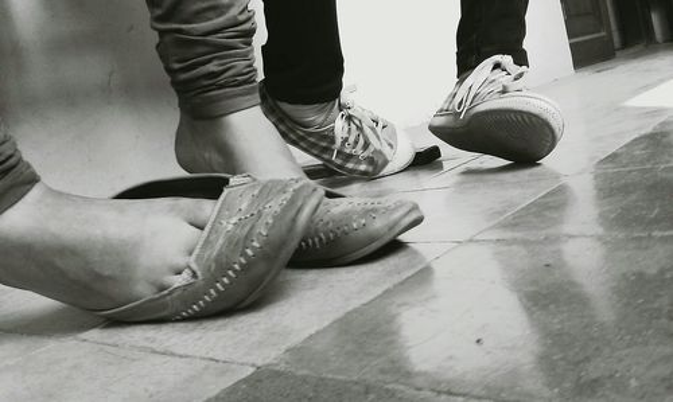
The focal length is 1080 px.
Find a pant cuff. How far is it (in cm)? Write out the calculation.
Pixel: (221, 102)
Edges: (181, 109), (259, 94)
Size in the image = sqrt((259 - 181)^2 + (109 - 94)^2) = 79 px
Real size: about 7.5 cm
Distance = focal length * real size / size in the image = 1080 * 7.5 / 79 = 102.5 cm
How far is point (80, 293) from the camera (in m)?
0.88
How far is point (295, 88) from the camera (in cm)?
132.7
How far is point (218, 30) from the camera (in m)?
0.99
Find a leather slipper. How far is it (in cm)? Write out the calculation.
Pixel: (326, 226)
Edges: (121, 194), (417, 223)
Size in the image = sqrt((417 - 121)^2 + (223 - 194)^2) = 297 px
Real size: about 25.9 cm
Distance = focal length * real size / size in the image = 1080 * 25.9 / 297 = 94.2 cm
